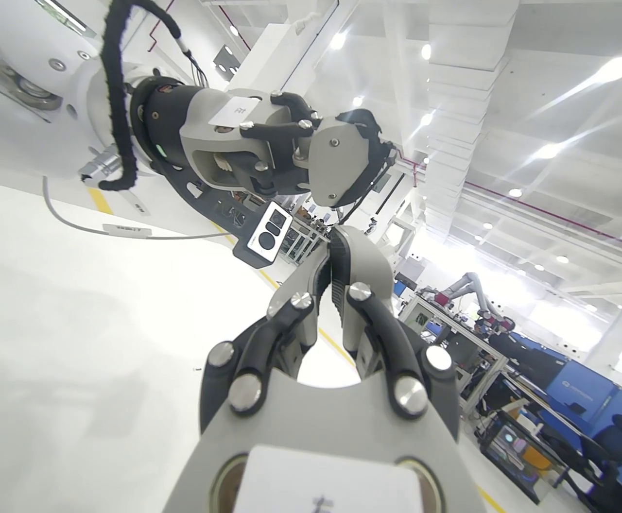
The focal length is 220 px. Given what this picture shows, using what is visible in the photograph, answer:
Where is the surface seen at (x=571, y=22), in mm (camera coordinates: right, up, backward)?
(3105, 2799, -2729)

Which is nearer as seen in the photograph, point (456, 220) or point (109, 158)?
point (109, 158)

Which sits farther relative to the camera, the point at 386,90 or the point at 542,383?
the point at 386,90

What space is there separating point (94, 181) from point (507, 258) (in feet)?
27.447

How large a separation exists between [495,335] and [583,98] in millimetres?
3776

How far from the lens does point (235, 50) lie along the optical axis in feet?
20.164

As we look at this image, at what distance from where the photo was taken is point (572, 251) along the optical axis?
5434 mm

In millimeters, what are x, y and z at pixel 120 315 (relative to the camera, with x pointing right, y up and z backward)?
(-303, -108, -313)

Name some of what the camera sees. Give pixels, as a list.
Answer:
- zip tie (361, 197)

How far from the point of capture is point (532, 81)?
3475 millimetres

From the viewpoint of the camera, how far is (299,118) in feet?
0.499

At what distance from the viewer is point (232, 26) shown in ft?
19.185

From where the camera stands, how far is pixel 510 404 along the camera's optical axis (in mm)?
2415

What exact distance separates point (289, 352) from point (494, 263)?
808.9cm

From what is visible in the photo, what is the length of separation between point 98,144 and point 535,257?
8.402m

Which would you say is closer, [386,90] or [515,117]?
[515,117]

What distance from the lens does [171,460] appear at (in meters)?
0.212

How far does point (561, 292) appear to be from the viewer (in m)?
5.738
